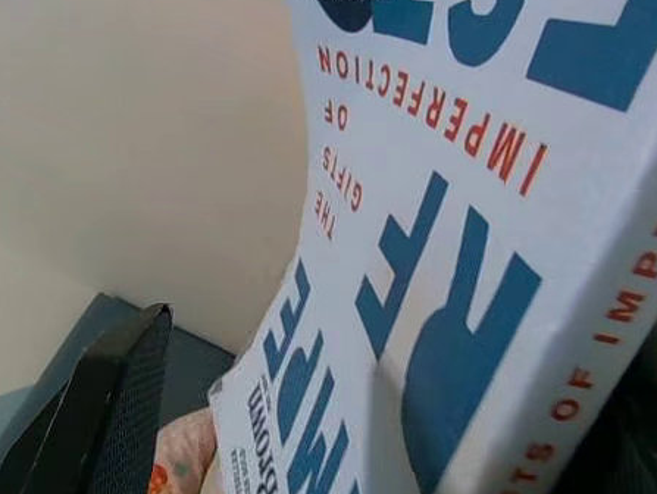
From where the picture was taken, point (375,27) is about 0.13 meters away.
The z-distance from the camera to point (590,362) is 0.07 meters.
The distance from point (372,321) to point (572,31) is 0.06 meters.
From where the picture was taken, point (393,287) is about 0.11 meters away.
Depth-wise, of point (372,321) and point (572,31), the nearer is point (572,31).
